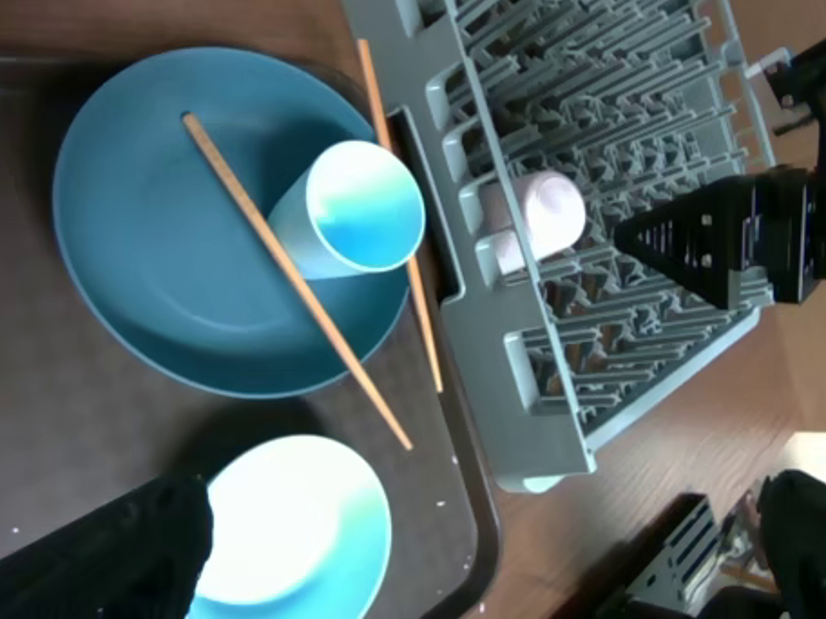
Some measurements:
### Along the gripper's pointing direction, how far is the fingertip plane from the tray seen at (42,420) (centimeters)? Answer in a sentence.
The axial distance from the jaws to the tray seen at (42,420) is 16.1 centimeters.

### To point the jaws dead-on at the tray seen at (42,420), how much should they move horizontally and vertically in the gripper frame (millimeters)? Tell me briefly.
Shift 220 millimeters to the left and 112 millimeters down.

